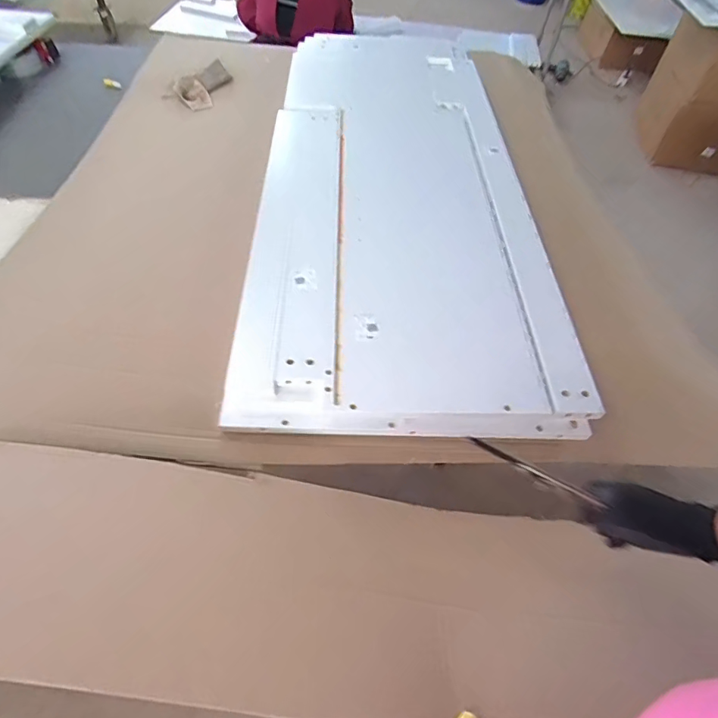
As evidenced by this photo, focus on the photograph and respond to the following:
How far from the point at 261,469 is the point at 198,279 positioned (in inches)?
19.04

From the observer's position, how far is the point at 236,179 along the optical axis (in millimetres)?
1080

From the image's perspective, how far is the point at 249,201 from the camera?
3.454 ft

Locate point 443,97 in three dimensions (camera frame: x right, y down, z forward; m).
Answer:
(0.224, -0.694, 1.231)

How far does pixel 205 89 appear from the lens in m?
1.317

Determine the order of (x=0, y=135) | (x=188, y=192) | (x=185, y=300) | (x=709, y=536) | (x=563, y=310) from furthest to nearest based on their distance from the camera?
(x=0, y=135)
(x=188, y=192)
(x=185, y=300)
(x=563, y=310)
(x=709, y=536)

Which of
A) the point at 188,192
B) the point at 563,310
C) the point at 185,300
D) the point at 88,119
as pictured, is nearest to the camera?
the point at 563,310

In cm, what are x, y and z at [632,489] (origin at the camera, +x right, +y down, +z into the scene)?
(29.1, 13.9, 49.4)

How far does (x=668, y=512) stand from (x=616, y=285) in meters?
0.911

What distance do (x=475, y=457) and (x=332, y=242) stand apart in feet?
1.471

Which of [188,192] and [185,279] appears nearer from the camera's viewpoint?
[185,279]

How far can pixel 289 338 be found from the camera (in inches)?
28.47

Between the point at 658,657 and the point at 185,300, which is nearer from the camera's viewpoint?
the point at 658,657

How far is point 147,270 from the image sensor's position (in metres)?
0.933

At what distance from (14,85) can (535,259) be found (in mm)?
1552

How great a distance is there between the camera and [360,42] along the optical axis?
1.407 meters

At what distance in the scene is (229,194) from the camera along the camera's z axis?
3.484ft

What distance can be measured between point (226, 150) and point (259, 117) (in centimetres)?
13.5

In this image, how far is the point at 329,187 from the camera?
0.939 m

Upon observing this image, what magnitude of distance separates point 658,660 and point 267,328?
0.627m

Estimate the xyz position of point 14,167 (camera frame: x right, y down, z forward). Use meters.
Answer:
(-0.922, -0.511, 1.241)

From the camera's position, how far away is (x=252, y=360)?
69.8cm

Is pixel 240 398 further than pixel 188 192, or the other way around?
pixel 188 192
